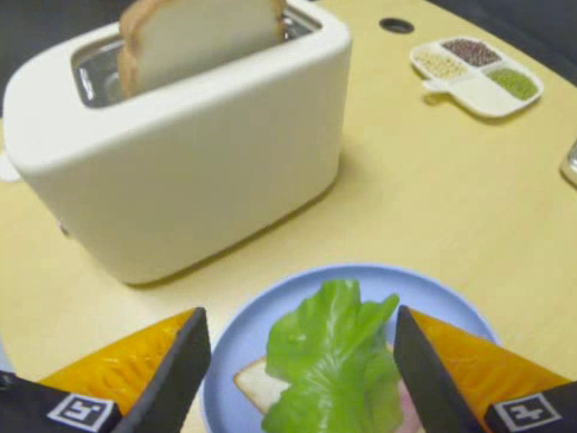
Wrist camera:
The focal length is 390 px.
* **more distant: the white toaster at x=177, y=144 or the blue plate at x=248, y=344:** The blue plate
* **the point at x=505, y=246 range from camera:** 30.7 centimeters
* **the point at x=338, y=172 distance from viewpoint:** 35.6 centimeters
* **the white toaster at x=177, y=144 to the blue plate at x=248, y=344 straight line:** 15.7 centimeters
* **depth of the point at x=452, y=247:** 30.9 centimeters
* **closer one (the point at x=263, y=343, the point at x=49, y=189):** The point at x=49, y=189
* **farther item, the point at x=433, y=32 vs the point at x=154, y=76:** The point at x=433, y=32
